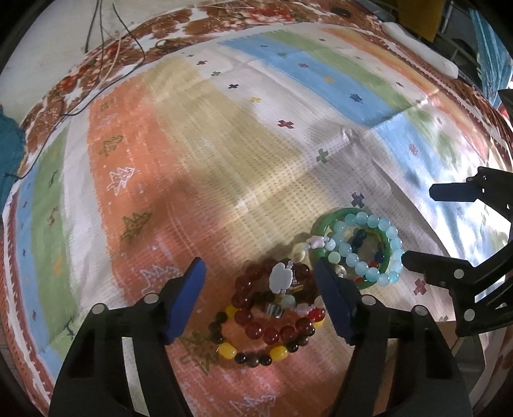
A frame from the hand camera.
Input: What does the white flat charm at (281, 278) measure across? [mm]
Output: 17
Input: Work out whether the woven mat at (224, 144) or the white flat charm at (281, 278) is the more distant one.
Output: woven mat
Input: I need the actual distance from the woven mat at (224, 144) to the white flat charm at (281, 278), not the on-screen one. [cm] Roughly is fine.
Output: 14
